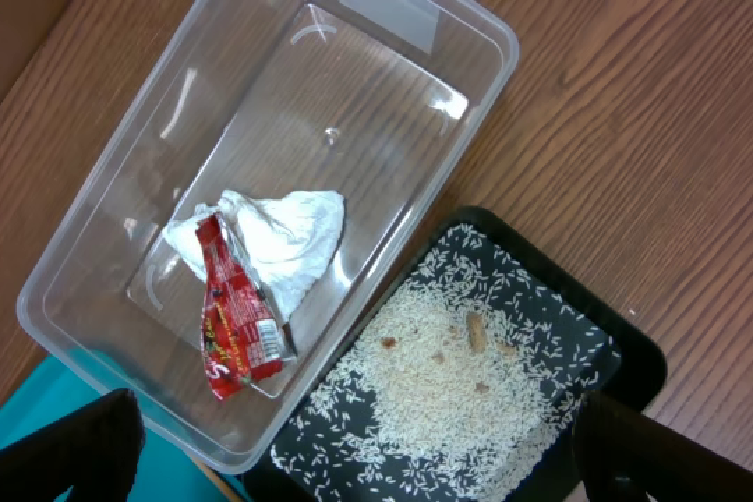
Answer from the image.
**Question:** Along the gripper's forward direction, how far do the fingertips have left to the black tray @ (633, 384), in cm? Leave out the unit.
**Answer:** 18.3

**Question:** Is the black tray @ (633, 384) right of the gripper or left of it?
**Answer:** right

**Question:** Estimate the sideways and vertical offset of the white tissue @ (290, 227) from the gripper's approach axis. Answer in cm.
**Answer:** 5.2 left; 5.8 down

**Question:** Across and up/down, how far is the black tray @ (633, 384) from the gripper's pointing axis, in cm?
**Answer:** 19.8 right; 15.1 down

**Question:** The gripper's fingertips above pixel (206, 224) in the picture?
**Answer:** no

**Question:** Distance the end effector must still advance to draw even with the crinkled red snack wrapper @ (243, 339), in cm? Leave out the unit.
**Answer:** 21.1

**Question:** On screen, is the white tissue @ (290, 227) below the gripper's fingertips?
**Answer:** no

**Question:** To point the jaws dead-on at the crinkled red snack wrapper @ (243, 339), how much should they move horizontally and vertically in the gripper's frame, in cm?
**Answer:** 8.7 left; 13.3 down

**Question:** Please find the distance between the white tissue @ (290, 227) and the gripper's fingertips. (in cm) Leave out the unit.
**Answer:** 26.3

